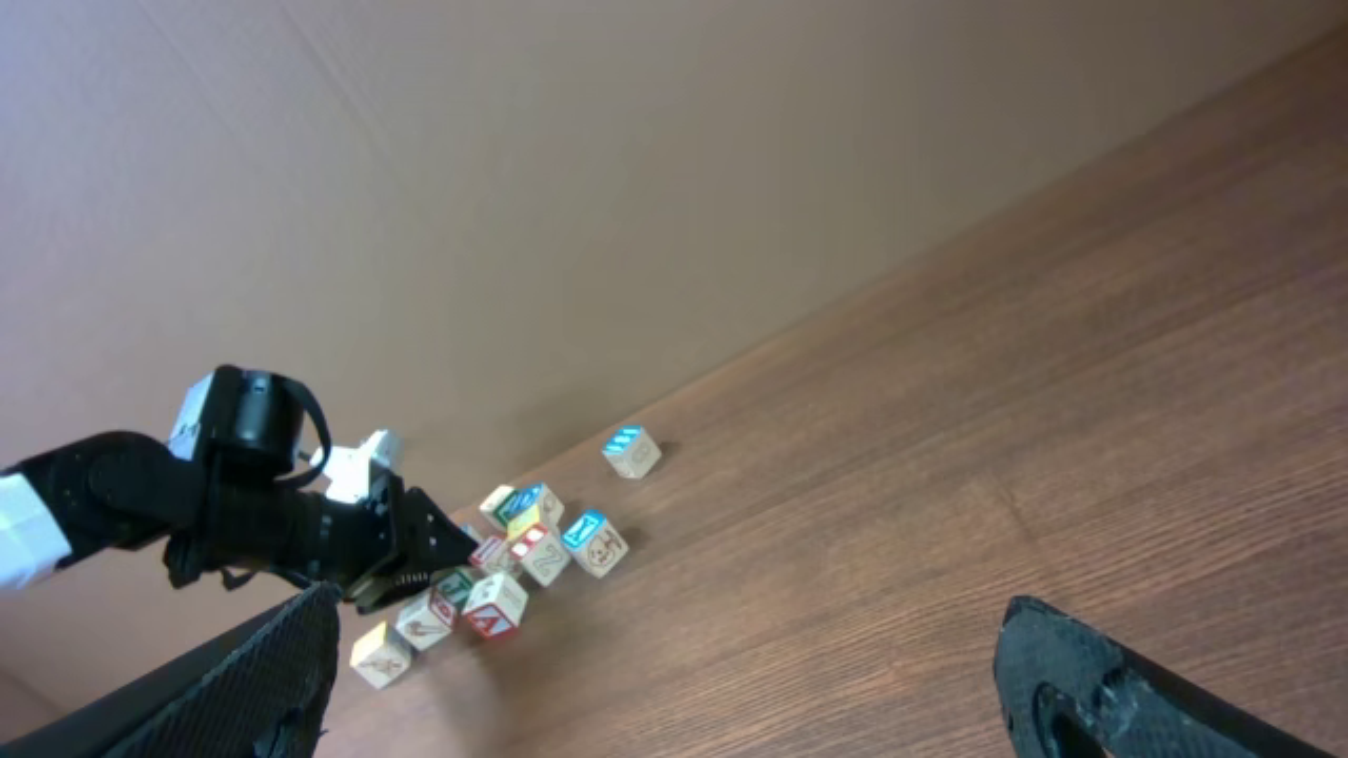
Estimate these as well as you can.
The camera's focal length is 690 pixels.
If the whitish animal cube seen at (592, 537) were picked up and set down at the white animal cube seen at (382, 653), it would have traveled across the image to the left.
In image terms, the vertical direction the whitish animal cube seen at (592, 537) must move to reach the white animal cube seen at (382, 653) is down.
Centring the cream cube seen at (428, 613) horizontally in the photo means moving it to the right.
